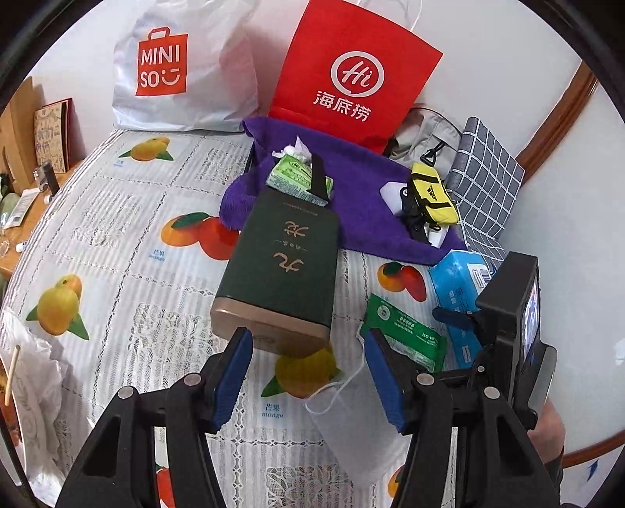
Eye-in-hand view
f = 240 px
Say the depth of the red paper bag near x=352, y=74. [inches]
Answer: Around 10.9 inches.
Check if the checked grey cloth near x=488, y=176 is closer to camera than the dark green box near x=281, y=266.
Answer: no
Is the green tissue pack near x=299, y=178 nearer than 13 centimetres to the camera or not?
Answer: no
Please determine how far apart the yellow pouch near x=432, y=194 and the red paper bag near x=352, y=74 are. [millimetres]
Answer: My estimate is 227 millimetres.
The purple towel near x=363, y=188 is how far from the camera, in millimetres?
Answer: 359 millimetres or so.
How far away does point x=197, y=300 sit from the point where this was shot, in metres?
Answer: Roughly 0.191 metres.
